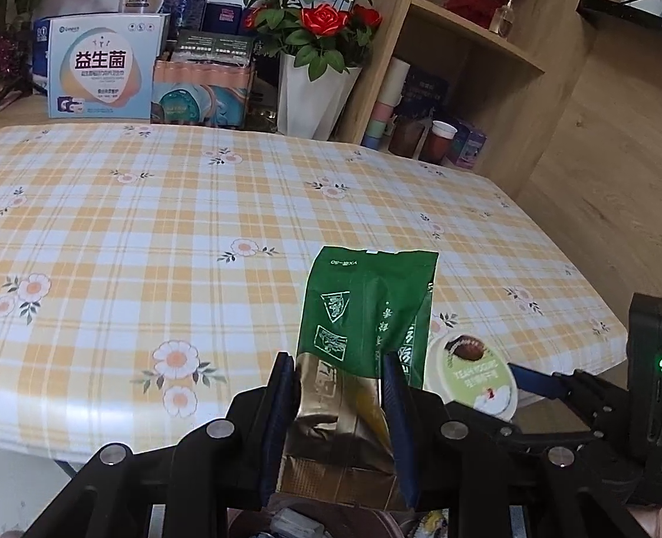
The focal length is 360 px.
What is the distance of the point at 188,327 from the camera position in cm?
29.8

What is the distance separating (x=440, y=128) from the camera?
81.7cm

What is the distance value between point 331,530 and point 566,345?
1.592 feet

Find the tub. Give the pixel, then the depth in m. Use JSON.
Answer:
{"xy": [471, 377], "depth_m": 0.232}

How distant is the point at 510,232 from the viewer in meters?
0.66

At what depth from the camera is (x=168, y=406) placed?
23.9cm

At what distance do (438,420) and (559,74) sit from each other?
0.98 m

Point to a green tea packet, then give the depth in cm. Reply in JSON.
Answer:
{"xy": [368, 312], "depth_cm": 12.1}

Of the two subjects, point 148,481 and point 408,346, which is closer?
point 148,481

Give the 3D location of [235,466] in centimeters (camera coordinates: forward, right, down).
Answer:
(6.7, -2.0, 4.2)

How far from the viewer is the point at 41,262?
28.8cm

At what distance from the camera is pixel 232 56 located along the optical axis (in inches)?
26.77

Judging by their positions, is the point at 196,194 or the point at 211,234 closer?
the point at 211,234

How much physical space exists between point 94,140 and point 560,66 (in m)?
1.04

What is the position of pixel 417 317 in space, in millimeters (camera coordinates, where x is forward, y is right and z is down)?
(120, 29, 17)

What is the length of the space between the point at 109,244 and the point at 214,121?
0.40 metres

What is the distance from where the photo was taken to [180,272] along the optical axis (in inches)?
13.46

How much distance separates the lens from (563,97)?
2.419 feet

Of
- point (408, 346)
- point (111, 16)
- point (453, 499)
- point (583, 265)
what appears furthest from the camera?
point (583, 265)
